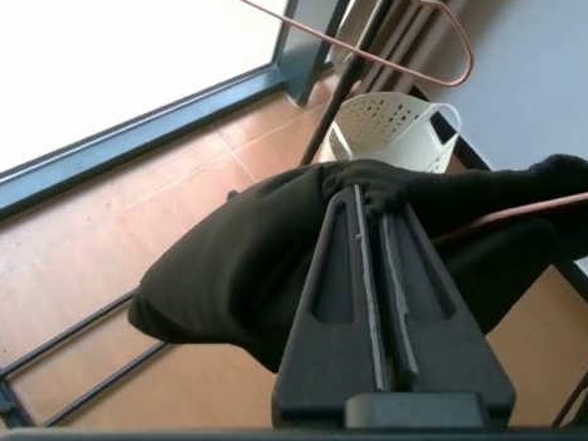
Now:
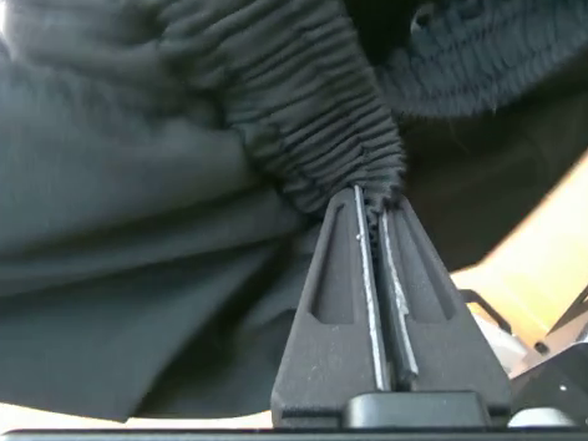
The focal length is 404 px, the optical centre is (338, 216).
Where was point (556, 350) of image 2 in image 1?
out of view
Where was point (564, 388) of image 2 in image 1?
out of view
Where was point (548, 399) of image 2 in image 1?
out of view
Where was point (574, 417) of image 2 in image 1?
out of view
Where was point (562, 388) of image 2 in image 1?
out of view
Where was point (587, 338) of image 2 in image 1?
out of view
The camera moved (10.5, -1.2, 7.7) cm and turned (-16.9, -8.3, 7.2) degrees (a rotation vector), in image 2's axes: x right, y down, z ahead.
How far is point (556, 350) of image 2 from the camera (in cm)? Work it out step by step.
Match in image 1: out of view, so can't triangulate
Estimated depth ≈ 37.5 cm
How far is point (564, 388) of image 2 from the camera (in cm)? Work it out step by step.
Match in image 1: out of view, so can't triangulate
Estimated depth ≈ 37.1 cm
